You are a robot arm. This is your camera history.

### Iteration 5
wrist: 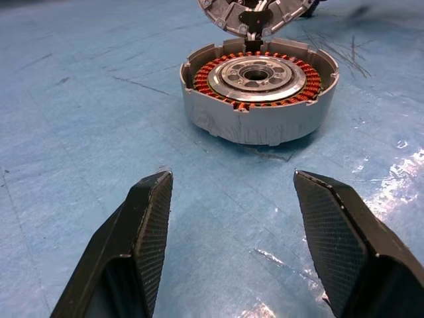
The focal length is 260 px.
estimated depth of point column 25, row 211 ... 0.133 metres

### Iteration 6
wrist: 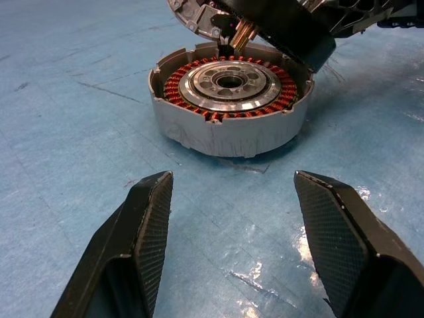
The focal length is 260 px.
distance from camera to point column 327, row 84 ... 0.205 metres
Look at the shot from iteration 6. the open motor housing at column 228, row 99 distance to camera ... 0.142 metres
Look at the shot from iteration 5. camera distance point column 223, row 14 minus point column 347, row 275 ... 0.120 metres
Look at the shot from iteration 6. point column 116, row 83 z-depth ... 0.212 metres
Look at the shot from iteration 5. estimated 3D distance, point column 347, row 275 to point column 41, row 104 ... 0.232 metres
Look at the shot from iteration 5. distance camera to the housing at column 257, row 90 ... 0.150 metres
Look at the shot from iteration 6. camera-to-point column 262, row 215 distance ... 0.124 metres
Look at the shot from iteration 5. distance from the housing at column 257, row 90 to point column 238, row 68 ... 0.032 metres
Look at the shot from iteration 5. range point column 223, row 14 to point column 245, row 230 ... 0.153 metres
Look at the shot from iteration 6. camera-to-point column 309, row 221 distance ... 0.104 metres
